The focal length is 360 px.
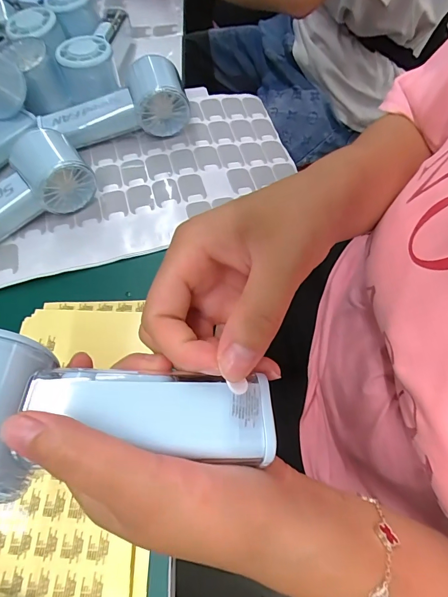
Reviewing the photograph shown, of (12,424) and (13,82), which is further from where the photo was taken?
(13,82)

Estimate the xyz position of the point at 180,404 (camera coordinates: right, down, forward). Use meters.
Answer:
(-0.019, 0.045, 0.153)

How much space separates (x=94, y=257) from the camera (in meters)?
0.328

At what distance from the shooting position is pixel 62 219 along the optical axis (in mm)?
343

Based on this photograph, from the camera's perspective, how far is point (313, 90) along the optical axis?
642 mm

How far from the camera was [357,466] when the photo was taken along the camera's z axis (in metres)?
0.336

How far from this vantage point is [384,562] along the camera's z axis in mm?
150

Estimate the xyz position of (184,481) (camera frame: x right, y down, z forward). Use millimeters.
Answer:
(-14, 66, 129)

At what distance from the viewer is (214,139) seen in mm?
393

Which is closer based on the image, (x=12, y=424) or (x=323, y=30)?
(x=12, y=424)

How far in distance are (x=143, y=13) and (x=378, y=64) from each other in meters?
0.388

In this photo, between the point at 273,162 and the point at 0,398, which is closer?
the point at 0,398

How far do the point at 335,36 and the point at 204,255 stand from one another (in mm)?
717

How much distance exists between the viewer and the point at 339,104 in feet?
2.115

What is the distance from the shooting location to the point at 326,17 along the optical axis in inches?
24.01

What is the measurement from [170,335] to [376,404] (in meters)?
0.235

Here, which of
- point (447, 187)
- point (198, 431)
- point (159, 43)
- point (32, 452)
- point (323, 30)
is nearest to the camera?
point (32, 452)

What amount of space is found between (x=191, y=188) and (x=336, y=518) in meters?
0.302

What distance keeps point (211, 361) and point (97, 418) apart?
51mm

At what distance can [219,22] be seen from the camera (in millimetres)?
820

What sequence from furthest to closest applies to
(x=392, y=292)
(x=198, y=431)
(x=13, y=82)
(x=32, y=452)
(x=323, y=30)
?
(x=323, y=30) → (x=13, y=82) → (x=392, y=292) → (x=198, y=431) → (x=32, y=452)

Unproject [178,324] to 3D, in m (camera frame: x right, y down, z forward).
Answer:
(-0.020, 0.011, 0.159)

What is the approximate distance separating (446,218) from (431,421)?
10.8 cm
